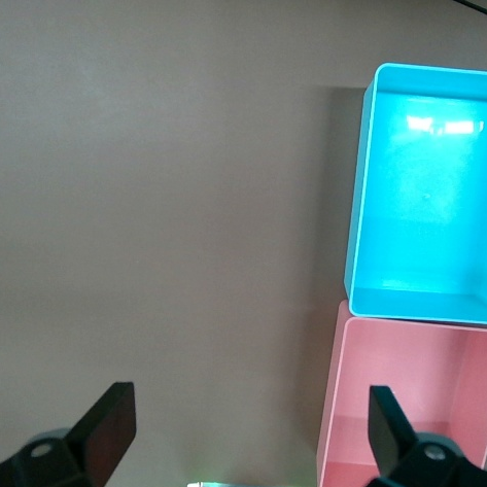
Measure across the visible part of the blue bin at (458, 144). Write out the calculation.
Actual size ≈ 32.4 cm
Opposite edges: (442, 320), (469, 70)
Size in pixels = sqrt((469 - 442)^2 + (320 - 70)^2) = 251 px
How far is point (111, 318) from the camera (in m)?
0.64
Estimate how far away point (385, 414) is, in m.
0.12
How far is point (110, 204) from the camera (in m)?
0.60
